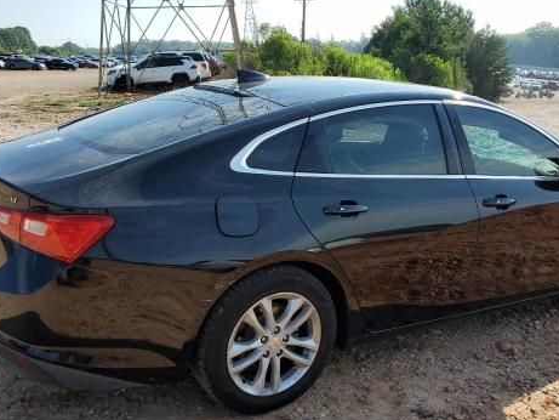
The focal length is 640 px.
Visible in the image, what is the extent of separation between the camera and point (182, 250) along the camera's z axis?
2.77 meters

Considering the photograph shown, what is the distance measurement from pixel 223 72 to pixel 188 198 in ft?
85.5

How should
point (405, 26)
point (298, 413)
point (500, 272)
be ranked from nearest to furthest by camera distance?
1. point (298, 413)
2. point (500, 272)
3. point (405, 26)

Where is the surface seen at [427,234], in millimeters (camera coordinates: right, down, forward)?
(810, 136, 3479)

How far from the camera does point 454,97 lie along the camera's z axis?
3862 mm

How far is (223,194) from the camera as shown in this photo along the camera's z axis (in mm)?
2918

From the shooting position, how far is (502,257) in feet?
12.5

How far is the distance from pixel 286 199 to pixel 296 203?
52mm

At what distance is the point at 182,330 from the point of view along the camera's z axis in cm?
285

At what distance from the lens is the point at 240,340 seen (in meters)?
3.04

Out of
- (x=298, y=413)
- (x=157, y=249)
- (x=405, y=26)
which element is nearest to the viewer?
(x=157, y=249)

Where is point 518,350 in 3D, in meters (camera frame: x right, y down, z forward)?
(1.52, 0.89, 4.00)

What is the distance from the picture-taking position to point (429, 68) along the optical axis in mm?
36119

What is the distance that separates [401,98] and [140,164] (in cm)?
162

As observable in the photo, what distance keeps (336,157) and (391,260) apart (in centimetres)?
62

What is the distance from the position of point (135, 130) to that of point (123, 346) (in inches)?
45.3

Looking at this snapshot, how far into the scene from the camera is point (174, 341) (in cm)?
285

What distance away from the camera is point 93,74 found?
52525 millimetres

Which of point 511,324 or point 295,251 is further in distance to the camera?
point 511,324

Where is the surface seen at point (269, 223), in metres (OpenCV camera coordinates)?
(-0.04, 0.06, 2.96)

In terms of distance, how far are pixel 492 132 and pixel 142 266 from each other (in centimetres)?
239

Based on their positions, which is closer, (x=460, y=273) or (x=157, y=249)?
(x=157, y=249)

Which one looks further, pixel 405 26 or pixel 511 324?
pixel 405 26
